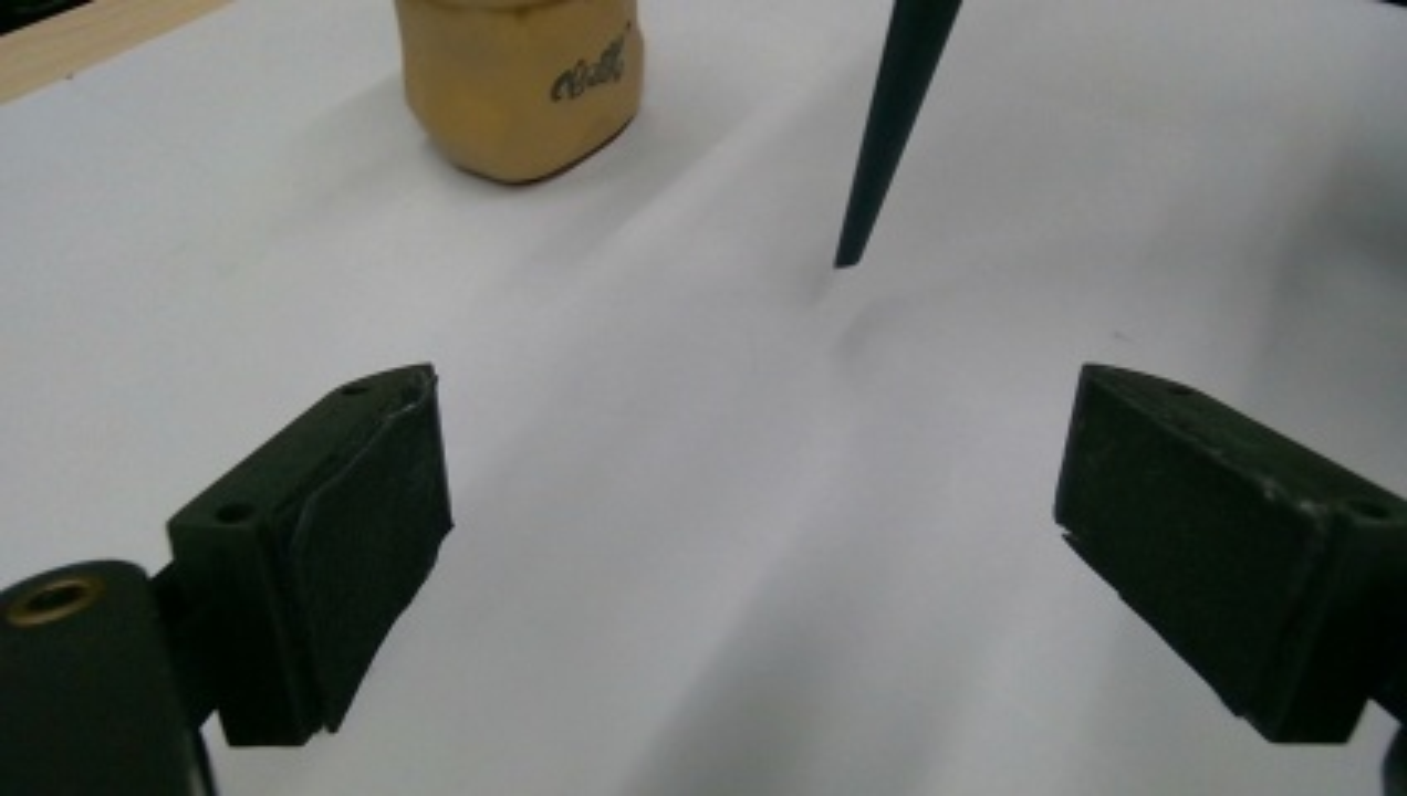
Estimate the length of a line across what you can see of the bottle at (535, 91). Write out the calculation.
Physical size ≈ 7.7 cm
Endpoints: (406, 91), (638, 91)
Size in pixels = 638 - 406 = 232 px
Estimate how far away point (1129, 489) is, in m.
0.086
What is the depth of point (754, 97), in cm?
28.4
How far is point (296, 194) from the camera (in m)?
0.242
